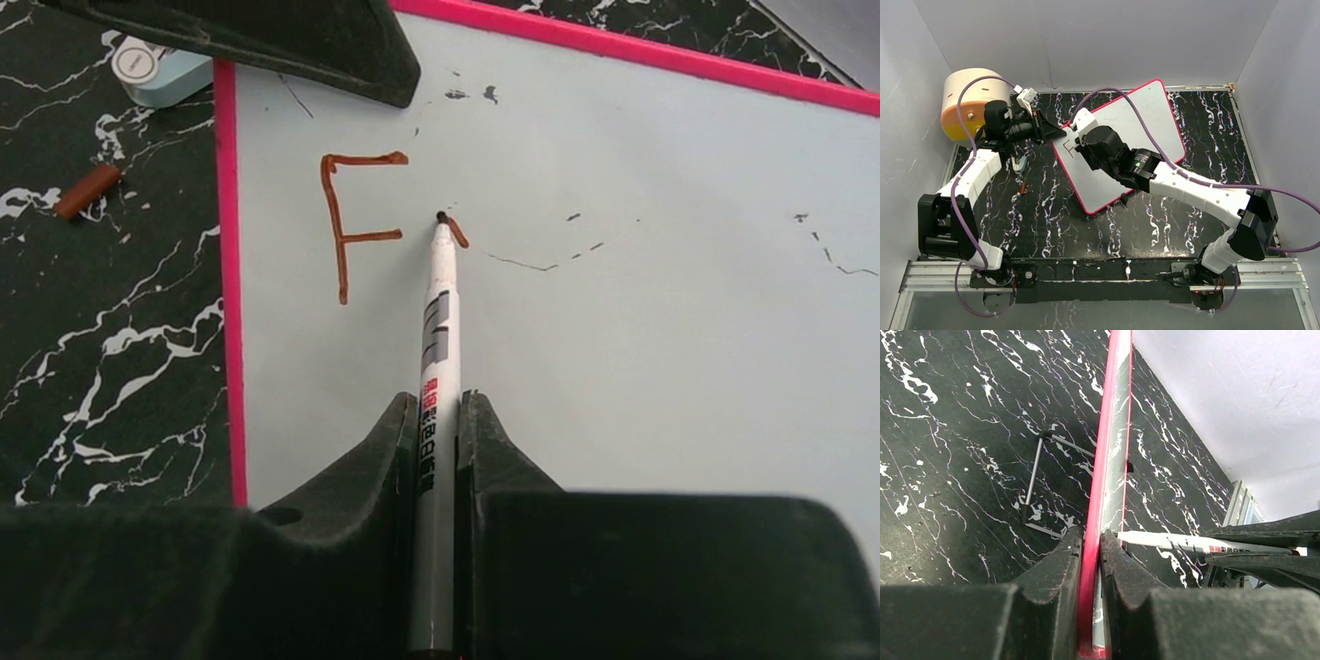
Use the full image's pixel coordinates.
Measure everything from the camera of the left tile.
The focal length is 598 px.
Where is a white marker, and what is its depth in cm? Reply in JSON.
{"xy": [440, 330], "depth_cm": 15.4}
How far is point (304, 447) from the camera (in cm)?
24.2
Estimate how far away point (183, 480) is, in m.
0.343
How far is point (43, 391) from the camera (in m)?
0.337
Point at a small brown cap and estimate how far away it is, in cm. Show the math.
Position in the image: (90, 191)
Endpoints: (58, 216), (115, 166)
Apparent size = √((115 − 58)² + (216 − 166)²) = 76 px
Real size ≈ 4.4 cm
Depth = focal length × real size / apparent size = 598 × 4.4 / 76 = 34.6 cm
